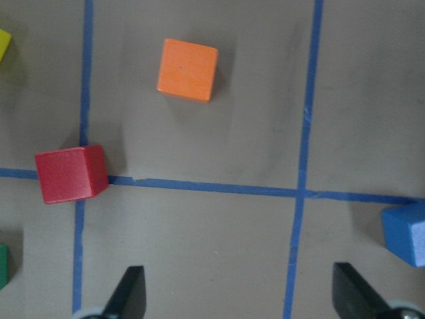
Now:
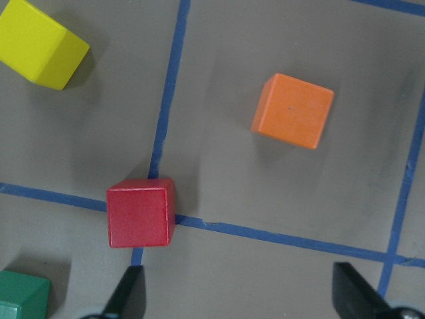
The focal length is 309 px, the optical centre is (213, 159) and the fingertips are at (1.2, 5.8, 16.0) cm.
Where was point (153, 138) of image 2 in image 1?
[78, 111]
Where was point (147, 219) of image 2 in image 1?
[73, 177]
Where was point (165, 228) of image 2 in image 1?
[89, 182]
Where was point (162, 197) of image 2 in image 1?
[83, 155]
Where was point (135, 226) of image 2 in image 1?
[63, 184]
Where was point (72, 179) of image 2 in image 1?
[12, 155]
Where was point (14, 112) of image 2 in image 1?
out of view
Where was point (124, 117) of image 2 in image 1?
[50, 95]
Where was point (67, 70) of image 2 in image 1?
out of view
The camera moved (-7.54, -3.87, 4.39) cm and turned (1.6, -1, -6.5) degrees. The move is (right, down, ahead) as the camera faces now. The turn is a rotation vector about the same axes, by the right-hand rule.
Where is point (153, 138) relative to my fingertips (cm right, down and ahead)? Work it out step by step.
In image 1: (78, 111)
Lens distortion: small
Without the rotation = (78, 111) rotated by (-1.6, 1, 6.5) degrees = (91, 106)
Disparity in x = 91 - 153 = -62 px
Pixels from centre = 91 - 213 = -122 px
Depth = (focal length * move right - pixels from centre * move ahead) / disparity = (309 * (-7.54) - (-122) * 4.39) / (-62) = (-2329.86 - (-535.58)) / (-62) = -1794.28 / (-62) = 28.9 cm
Right of the camera = (x - centre x) * depth / focal length = (153 - 213) * 28.9 / 309 = -5.6 cm
Down from the camera = (y - centre y) * depth / focal length = (138 - 159) * 28.9 / 309 = -2.0 cm
Offset = (right, down, depth) - fingertips = (-5.6, -2.0, 28.9) - (1.2, 5.8, 16.0) = (-6.8, -7.8, 12.9) cm
Is that point where the fingertips would close? no
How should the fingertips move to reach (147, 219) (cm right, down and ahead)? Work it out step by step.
In image 1: (73, 177)
Lens distortion: small
Without the rotation = (73, 177) rotated by (-1.6, 1, 6.5) degrees = (78, 170)
Disparity in x = 78 - 147 = -69 px
Pixels from centre = 78 - 213 = -135 px
Depth = (focal length * move right - pixels from centre * move ahead) / disparity = (309 * (-7.54) - (-135) * 4.39) / (-69) = (-2329.86 - (-592.65)) / (-69) = -1737.21 / (-69) = 25.2 cm
Right of the camera = (x - centre x) * depth / focal length = (147 - 213) * 25.2 / 309 = -5.4 cm
Down from the camera = (y - centre y) * depth / focal length = (219 - 159) * 25.2 / 309 = 4.9 cm
Offset = (right, down, depth) - fingertips = (-5.4, 4.9, 25.2) - (1.2, 5.8, 16.0) = (-6.6, -0.9, 9.2) cm
Is that point where the fingertips would close? no
